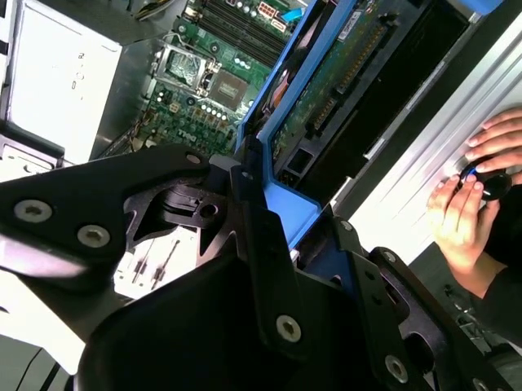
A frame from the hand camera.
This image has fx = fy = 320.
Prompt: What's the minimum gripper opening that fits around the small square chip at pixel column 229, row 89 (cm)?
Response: Probably around 4.1 cm.

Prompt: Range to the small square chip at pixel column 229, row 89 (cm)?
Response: Looks like 41.8 cm.

